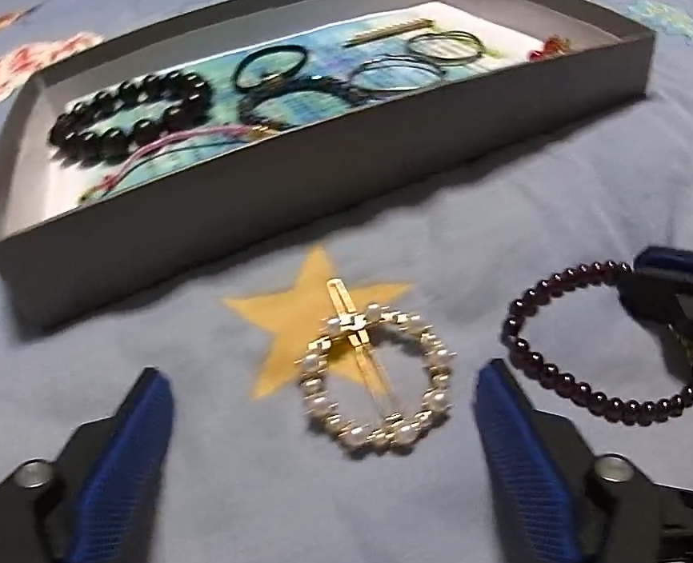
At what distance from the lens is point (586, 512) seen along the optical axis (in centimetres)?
6.8

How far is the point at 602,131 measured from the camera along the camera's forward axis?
0.18 m

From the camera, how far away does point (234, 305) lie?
139mm

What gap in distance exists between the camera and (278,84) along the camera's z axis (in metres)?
0.23

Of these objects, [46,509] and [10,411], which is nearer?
[46,509]

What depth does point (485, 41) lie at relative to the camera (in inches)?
10.37

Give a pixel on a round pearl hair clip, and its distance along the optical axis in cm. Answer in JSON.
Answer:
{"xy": [378, 386], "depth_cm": 12.6}

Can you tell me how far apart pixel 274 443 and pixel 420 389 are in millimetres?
39

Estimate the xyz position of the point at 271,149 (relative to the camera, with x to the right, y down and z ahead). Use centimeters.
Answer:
(-2.1, -3.7, 13.3)

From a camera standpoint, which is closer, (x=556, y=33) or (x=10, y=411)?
(x=10, y=411)

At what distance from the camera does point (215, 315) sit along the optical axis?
0.14 metres

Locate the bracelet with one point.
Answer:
(558, 366)

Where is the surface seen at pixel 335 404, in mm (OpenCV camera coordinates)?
(-3, 31, 122)

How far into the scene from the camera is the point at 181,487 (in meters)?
0.10

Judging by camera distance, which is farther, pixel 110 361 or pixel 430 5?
pixel 430 5

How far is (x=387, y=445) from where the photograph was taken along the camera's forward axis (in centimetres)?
11.6

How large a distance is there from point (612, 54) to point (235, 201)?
0.556ft

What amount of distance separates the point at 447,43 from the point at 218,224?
19.9 cm

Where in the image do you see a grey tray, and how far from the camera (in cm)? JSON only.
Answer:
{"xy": [326, 198], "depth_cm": 15.6}

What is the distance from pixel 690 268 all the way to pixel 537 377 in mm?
62
